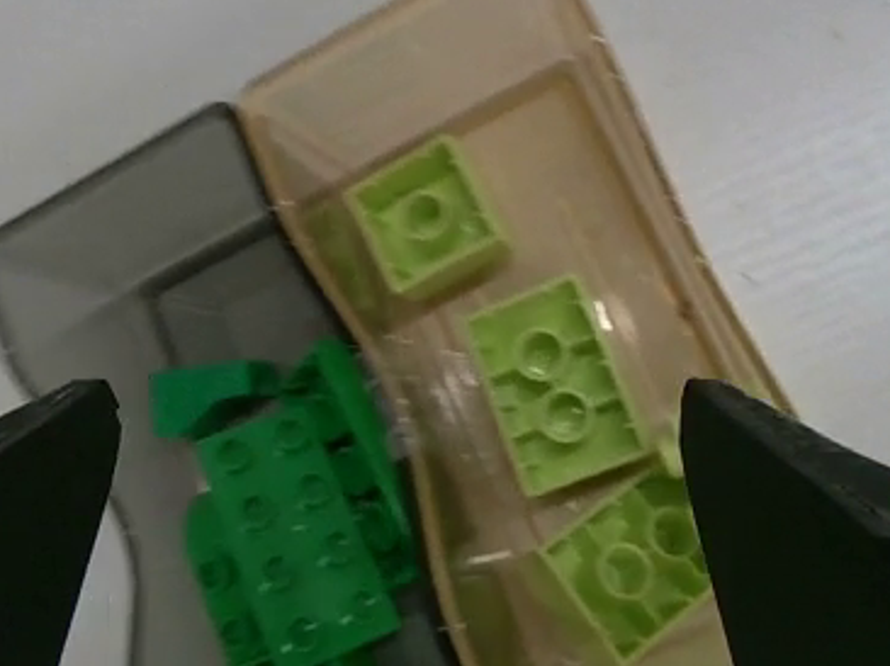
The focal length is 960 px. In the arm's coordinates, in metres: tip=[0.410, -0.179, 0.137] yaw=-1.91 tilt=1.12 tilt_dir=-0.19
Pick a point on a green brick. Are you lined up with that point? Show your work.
Green brick: at (558, 397)
Spot straight below the gripper: (510, 433)
Error right in the picture ≈ 0.012 m
Error up in the picture ≈ 0.008 m
Picture right, in the arm's axes = (cos(yaw), sin(yaw)) = (cos(-1.91), sin(-1.91)) = (-0.333, -0.943)
Picture up, in the arm's axes = (-sin(yaw), cos(yaw)) = (0.943, -0.333)
Move = error right * picture right + error up * picture up = 0.012 * (-0.333, -0.943) + 0.008 * (0.943, -0.333) = (0.004, -0.014) m
Target = tip + move = (0.410, -0.179) + (0.004, -0.014) = (0.414, -0.193) m
Length of the move = sqrt(0.004^2 + (-0.014)^2) = 0.015 m
Lined up (within 0.02 m)? 0.015 < 0.02, so yes
